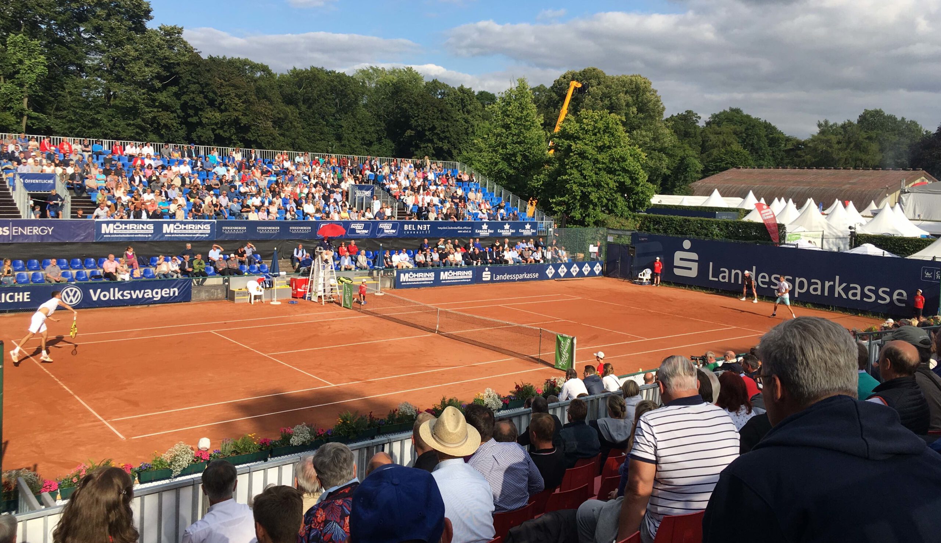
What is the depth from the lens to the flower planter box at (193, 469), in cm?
843.0
